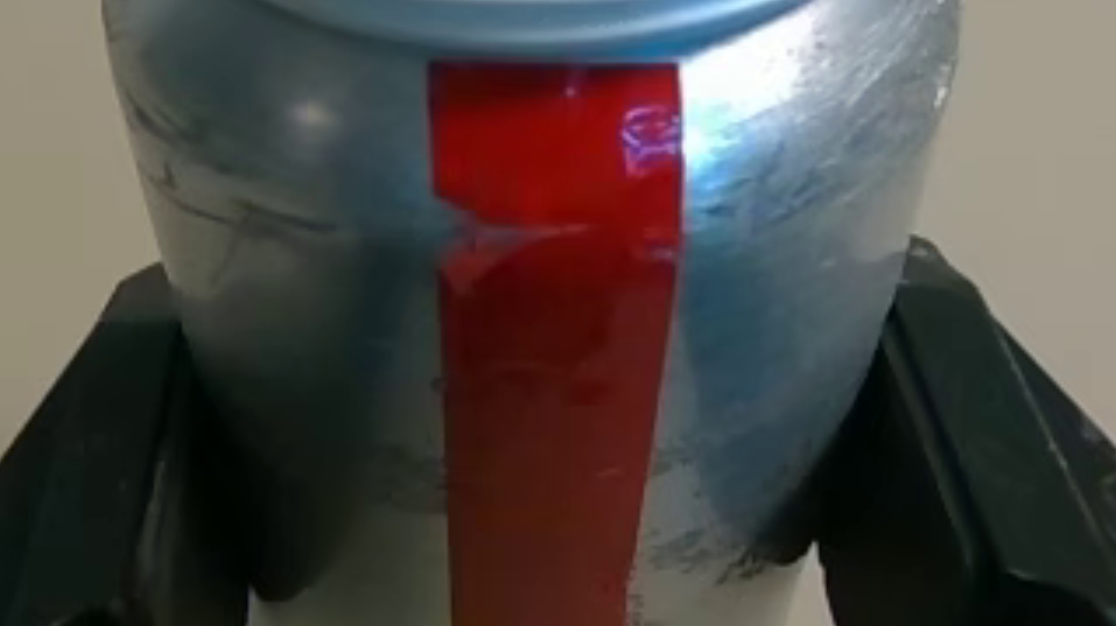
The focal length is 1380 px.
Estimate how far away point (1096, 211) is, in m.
0.231
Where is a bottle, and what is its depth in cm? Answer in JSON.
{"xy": [533, 208], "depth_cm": 7.2}
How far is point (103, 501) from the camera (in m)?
0.086
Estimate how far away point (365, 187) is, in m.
0.074
